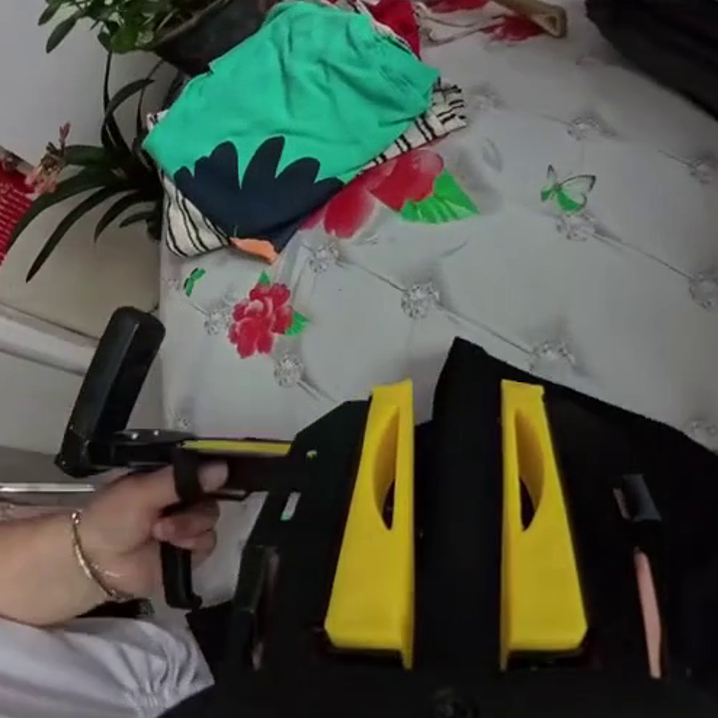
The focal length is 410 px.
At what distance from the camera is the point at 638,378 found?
0.23 m

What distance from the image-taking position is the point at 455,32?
420mm

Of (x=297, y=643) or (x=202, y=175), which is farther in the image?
(x=202, y=175)

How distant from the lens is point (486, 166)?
339 millimetres

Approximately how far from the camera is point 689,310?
0.23 m

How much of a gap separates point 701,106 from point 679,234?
0.17 metres

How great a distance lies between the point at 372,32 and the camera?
358 millimetres

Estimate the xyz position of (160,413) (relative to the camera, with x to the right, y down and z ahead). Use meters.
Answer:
(-0.227, 0.057, 0.441)

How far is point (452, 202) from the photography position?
0.34 metres

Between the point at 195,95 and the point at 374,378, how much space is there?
1.391 feet

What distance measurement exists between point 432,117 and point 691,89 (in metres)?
0.26

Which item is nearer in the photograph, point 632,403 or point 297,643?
point 297,643

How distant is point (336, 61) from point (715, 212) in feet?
1.25

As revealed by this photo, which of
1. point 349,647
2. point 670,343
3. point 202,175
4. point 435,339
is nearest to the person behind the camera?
point 349,647

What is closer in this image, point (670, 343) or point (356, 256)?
point (670, 343)

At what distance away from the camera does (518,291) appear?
0.29 meters

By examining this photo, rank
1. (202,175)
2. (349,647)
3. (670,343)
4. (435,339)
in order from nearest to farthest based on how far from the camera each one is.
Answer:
(349,647) → (670,343) → (435,339) → (202,175)

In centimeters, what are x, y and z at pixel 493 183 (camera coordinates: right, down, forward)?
(11.2, -15.6, 33.0)

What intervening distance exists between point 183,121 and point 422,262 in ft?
1.17

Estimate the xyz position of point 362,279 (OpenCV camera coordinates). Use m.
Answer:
(0.002, -0.070, 0.361)

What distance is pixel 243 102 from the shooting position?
411 millimetres

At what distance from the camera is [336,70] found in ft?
1.22

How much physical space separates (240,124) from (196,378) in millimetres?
276
